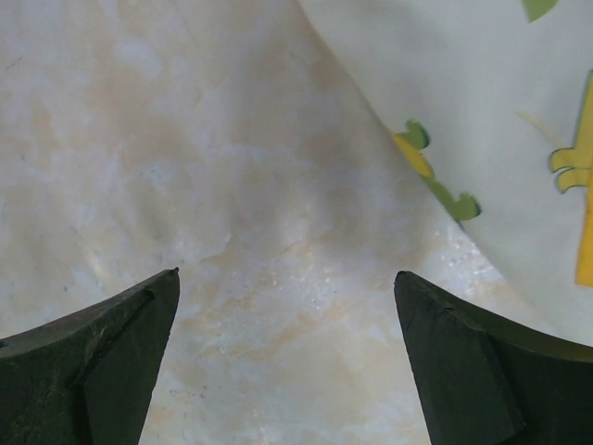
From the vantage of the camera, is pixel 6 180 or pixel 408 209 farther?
pixel 6 180

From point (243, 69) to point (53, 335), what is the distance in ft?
0.434

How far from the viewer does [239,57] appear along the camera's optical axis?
0.165 metres

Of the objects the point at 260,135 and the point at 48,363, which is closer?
the point at 48,363

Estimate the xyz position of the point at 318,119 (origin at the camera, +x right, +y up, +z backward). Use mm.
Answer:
(10, 49, -166)

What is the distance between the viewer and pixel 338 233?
18.0 cm

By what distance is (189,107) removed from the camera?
0.176m

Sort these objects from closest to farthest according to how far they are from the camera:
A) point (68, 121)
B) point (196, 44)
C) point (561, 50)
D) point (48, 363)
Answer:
point (48, 363) → point (561, 50) → point (196, 44) → point (68, 121)

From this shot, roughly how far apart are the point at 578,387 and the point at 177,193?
17.7 centimetres

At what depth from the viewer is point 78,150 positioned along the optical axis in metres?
0.195

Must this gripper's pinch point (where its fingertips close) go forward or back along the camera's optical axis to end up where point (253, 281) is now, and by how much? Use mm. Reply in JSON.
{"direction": "forward", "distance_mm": 48}

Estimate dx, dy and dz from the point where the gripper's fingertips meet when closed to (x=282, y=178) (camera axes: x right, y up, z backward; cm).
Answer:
(-0.3, 4.3, -2.9)

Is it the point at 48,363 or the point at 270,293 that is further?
the point at 270,293

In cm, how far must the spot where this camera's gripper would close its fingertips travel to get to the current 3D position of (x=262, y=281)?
5.0

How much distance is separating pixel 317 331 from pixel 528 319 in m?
0.104

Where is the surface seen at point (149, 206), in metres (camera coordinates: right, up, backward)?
(-0.080, 0.010, -0.196)

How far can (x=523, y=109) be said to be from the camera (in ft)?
0.397

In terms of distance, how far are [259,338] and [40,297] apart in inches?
5.79

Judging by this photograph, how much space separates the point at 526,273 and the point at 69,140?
0.761 ft

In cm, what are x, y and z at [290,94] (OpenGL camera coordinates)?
(-0.3, 6.0, -16.5)

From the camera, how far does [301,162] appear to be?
0.174 m

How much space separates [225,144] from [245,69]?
3.6 centimetres

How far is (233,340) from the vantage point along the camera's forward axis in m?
0.211

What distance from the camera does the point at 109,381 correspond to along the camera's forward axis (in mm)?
93

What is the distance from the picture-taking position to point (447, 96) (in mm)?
124

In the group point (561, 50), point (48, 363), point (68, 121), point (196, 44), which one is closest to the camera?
point (48, 363)

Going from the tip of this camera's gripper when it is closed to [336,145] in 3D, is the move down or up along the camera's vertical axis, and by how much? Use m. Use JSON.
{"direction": "up", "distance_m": 0.057}
